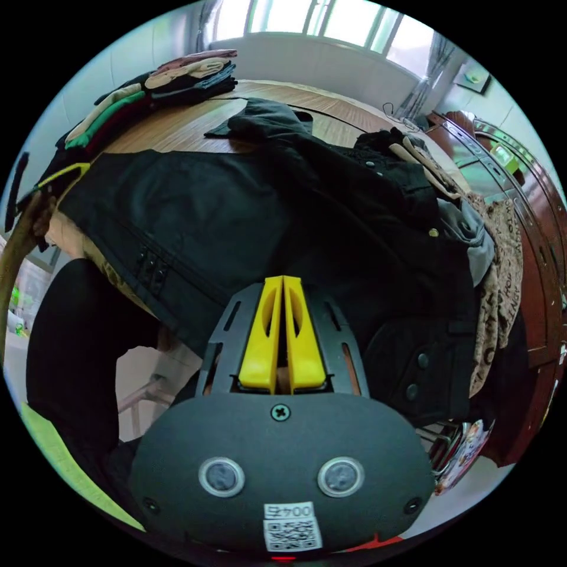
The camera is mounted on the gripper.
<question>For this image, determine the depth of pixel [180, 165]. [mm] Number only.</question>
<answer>237</answer>
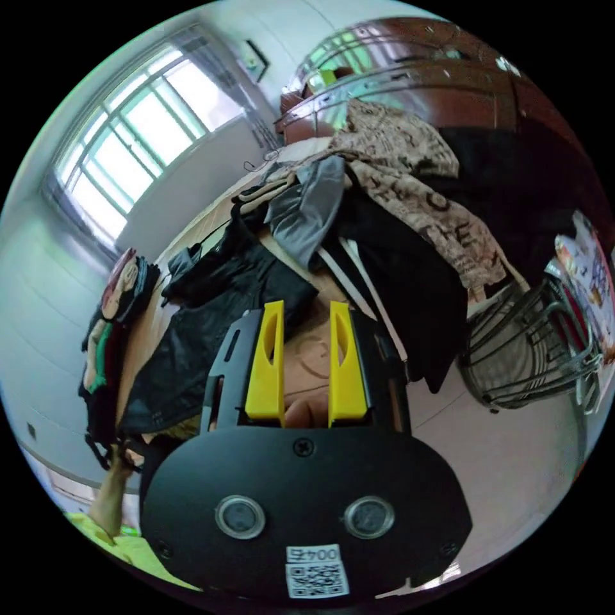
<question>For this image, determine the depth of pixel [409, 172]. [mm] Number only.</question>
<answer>292</answer>
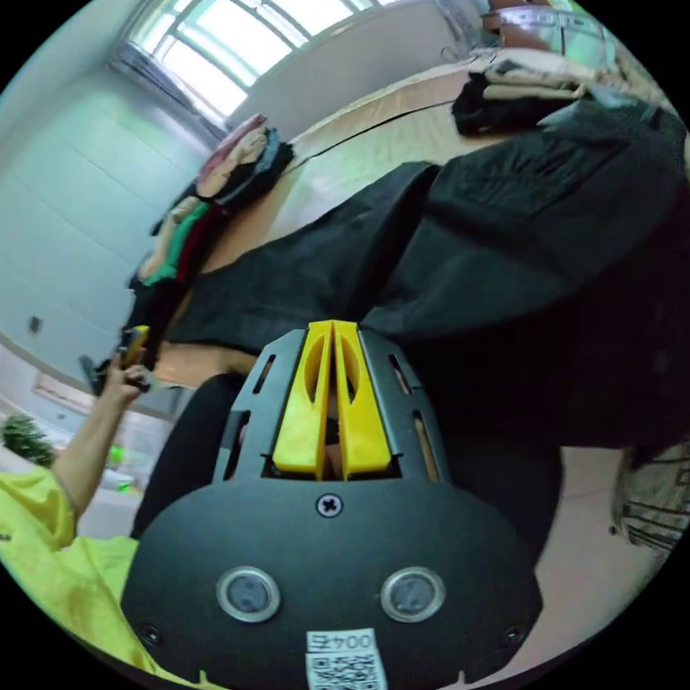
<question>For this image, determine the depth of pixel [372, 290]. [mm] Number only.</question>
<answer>288</answer>
